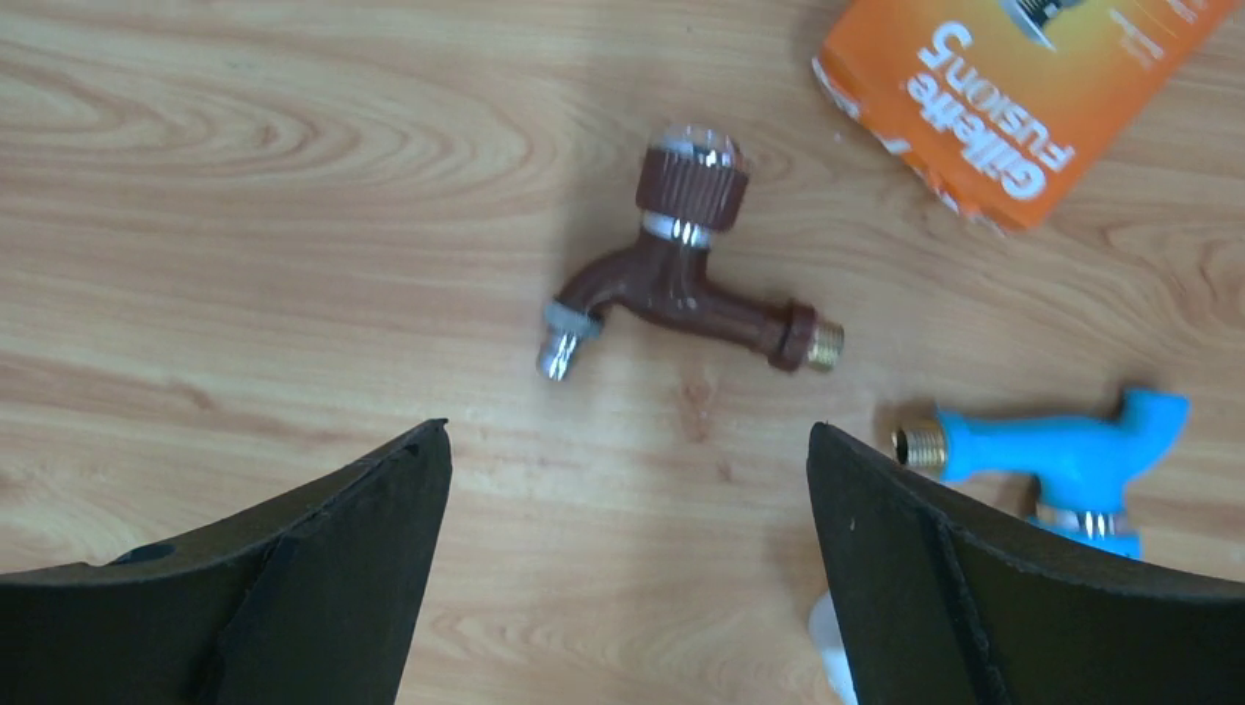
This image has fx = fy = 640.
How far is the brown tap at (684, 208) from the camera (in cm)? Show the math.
Actual size ≈ 7.1 cm
Endpoints: (682, 126), (689, 332)
Size in the image = sqrt((689 - 682)^2 + (332 - 126)^2) = 206 px
Depth = focal length * actual size / size in the image = 640 * 7.1 / 206 = 22.1 cm
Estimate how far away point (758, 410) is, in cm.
26.0
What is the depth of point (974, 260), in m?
0.247
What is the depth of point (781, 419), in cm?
26.0
